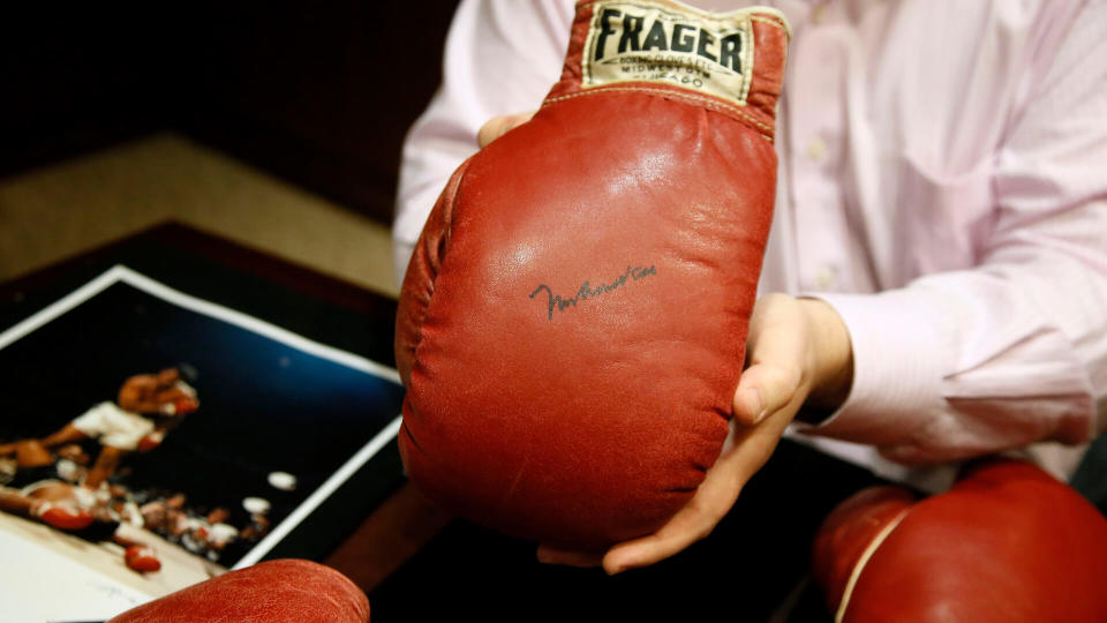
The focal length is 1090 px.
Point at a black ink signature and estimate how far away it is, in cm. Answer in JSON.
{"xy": [589, 290], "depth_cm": 45.6}
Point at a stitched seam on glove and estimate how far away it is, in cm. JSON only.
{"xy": [676, 96], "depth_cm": 49.9}
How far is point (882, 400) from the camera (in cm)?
58.5
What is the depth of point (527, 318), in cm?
45.5
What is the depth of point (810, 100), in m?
0.719
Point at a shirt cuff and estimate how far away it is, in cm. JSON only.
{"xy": [887, 368], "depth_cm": 58.0}
